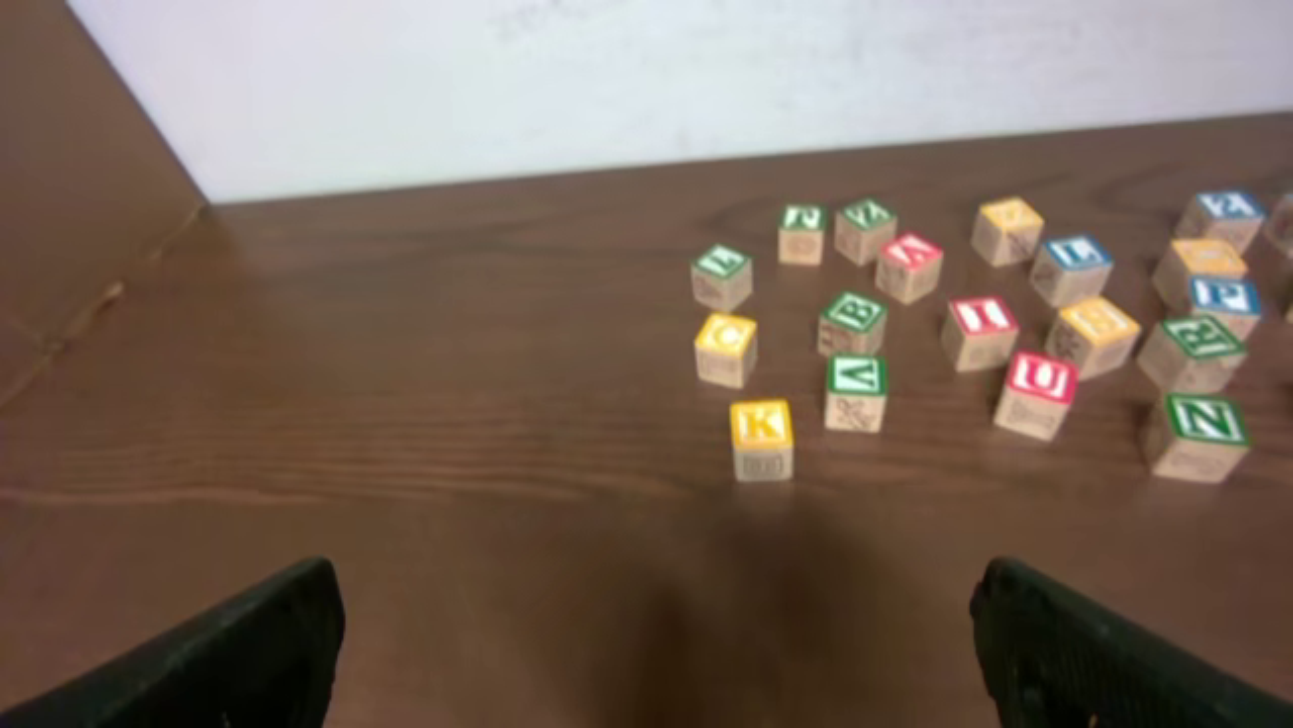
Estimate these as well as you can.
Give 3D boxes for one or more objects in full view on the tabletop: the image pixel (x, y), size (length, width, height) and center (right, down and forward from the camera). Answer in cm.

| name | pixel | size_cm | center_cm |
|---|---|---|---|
| wooden letter block | [1192, 437] | [3.6, 3.0, 3.1] | [26.2, 3.8, 31.4] |
| wooden letter block | [1037, 397] | [3.2, 3.2, 3.1] | [20.6, 1.8, 34.5] |
| wooden letter block | [762, 439] | [3.0, 3.0, 3.1] | [6.1, 4.3, 34.9] |
| wooden letter block | [855, 385] | [3.1, 3.0, 3.1] | [11.5, 1.8, 36.3] |
| wooden letter block | [726, 348] | [3.1, 3.1, 3.1] | [5.0, -0.5, 39.8] |

